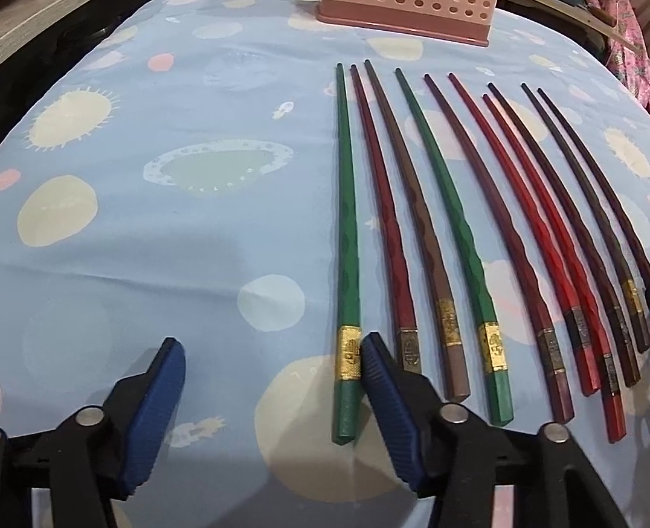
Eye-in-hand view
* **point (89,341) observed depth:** 11.6 centimetres
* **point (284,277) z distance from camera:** 14.3 centimetres
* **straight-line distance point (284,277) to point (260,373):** 3.9 centimetres
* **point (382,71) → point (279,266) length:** 18.3 centimetres
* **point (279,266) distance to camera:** 14.5 centimetres
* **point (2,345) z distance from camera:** 10.6 centimetres
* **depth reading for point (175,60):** 23.4 centimetres
